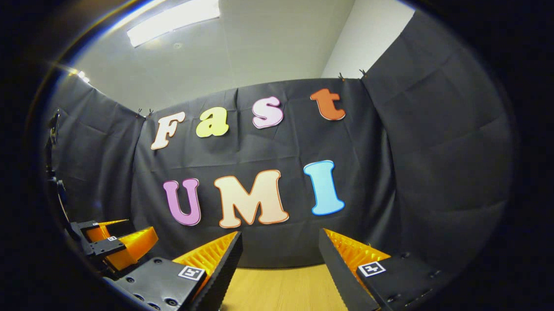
Any idea how far the point at (x=181, y=91) is from the point at (x=157, y=207) in centimetres? Digits only.

209.1

Distance, the point at (x=368, y=159) to the point at (x=297, y=46) in centimetres? Digits only.

188.2

The point at (x=391, y=242) and the point at (x=297, y=46): which one is nearer to the camera?

point at (x=391, y=242)

